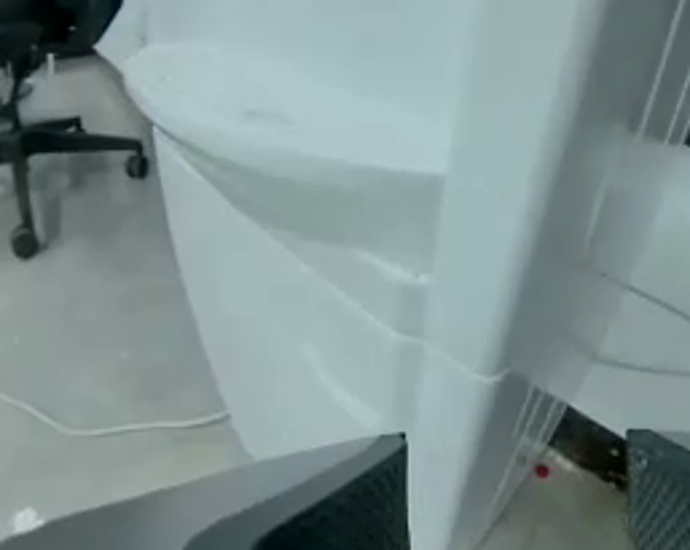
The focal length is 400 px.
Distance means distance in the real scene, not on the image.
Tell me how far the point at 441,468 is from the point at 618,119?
0.154 m

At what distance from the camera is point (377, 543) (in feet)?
0.329

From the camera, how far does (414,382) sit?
149 millimetres

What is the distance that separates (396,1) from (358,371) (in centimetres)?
14.6

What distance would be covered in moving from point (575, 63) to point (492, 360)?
0.085 m

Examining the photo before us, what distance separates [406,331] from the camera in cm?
13.6

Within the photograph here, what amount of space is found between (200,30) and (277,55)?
9.2 cm

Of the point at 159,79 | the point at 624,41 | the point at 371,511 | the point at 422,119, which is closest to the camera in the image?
the point at 624,41

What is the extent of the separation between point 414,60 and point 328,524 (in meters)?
0.132

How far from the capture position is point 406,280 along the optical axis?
0.123 m

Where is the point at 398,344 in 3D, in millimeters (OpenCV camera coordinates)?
(18, 25, 145)

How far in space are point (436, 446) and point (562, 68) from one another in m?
0.148

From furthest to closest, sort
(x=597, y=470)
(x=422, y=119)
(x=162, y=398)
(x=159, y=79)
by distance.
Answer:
1. (x=162, y=398)
2. (x=597, y=470)
3. (x=159, y=79)
4. (x=422, y=119)

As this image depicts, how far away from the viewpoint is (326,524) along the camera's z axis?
0.274ft

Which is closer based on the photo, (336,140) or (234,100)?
(336,140)

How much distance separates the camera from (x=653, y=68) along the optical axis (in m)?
0.096

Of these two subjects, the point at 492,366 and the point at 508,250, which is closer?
the point at 508,250

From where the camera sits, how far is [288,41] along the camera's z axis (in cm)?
17.8

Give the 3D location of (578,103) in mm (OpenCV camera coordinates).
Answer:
(44, -35, 67)

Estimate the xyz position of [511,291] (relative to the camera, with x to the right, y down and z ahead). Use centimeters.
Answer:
(4.1, 0.5, 9.7)

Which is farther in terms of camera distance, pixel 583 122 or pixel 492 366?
pixel 492 366

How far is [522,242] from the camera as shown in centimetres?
8.8

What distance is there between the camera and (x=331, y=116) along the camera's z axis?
13.4 cm
